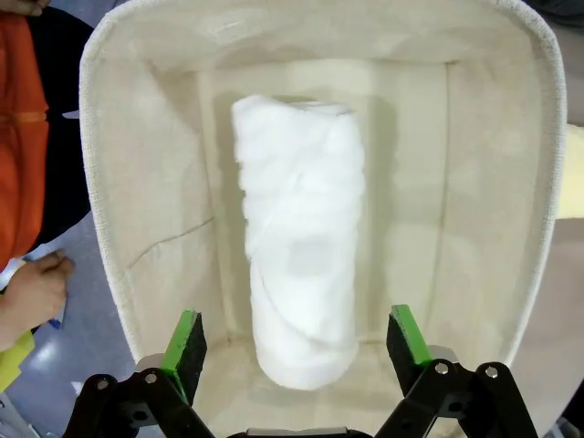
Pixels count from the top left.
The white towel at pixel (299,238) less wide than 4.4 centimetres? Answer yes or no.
No.

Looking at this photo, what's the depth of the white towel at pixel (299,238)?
About 8.2 inches from the camera.

